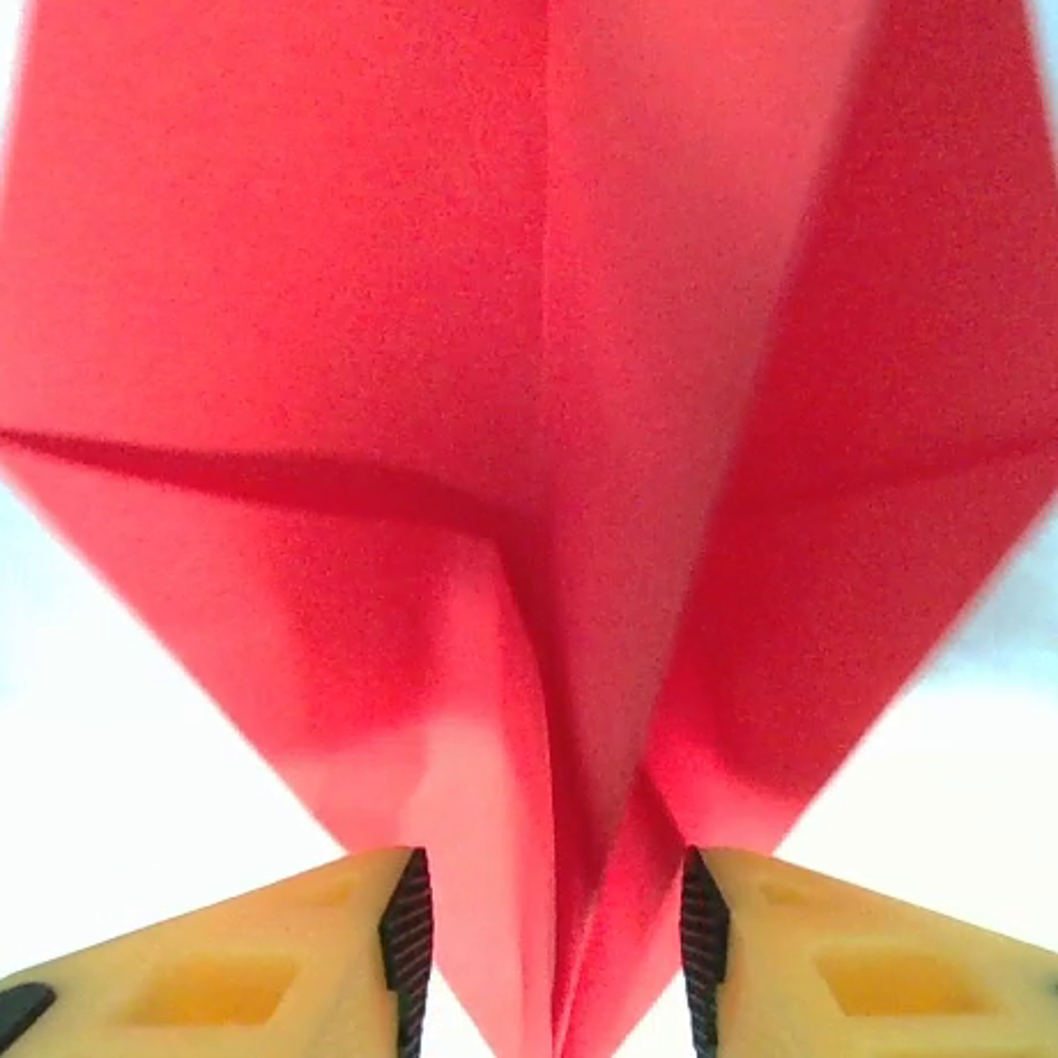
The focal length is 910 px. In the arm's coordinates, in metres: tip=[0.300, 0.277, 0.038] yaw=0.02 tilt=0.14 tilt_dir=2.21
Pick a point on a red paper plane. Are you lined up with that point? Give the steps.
Red paper plane: pixel (509, 401)
Spot straight below the gripper: (570, 768)
Gap right in the picture ≈ -0.008 m
Gap up in the picture ≈ 0.045 m
Picture right, in the arm's axes = (cos(yaw), sin(yaw)) = (cos(0.02), sin(0.02)) = (1.000, 0.020)
Picture up, in the arm's axes = (-sin(yaw), cos(yaw)) = (-0.020, 1.000)
Move = gap right × picture right + gap up × picture up = -0.008 × (1.000, 0.020) + 0.045 × (-0.020, 1.000) = (-0.009, 0.045) m
Goal = tip + move = (0.300, 0.277) + (-0.009, 0.045) = (0.291, 0.322) m
Length of the move = √((-0.009)² + 0.045²) = 0.046 m
Lined up (within 0.02 m)? 0.046 ≥ 0.02, so no
